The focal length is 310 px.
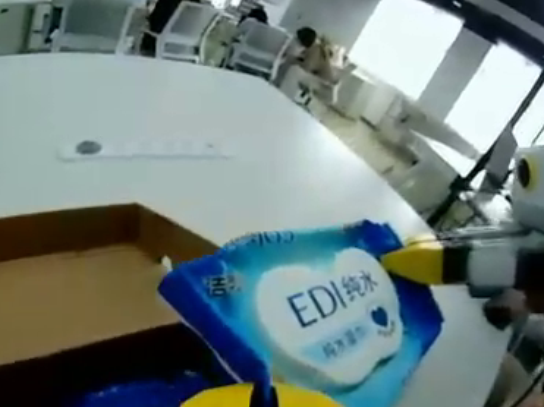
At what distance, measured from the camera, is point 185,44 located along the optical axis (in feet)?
7.28

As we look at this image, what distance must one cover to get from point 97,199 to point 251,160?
294 mm

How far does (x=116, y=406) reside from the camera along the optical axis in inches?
5.48

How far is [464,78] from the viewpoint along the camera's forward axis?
3.48 metres

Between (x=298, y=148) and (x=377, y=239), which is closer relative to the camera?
(x=377, y=239)

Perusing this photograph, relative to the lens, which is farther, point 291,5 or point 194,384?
point 291,5

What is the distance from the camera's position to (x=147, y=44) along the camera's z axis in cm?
211.4

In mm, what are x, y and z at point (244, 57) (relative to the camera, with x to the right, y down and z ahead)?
(-264, -1450, 2823)

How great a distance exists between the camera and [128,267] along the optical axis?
233 millimetres

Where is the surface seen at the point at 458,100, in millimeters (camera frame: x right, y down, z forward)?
(2568, -1514, 3599)

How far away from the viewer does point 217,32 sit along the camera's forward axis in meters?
3.29

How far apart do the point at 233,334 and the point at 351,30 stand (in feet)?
18.11

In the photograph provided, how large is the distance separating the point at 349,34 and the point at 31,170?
5354mm

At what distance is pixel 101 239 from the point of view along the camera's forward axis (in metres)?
0.27

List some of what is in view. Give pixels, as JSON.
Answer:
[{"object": "open shoe box", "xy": [0, 311]}]

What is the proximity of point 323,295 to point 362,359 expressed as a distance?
40mm

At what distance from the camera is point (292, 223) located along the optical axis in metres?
0.46

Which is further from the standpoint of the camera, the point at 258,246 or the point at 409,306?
the point at 409,306
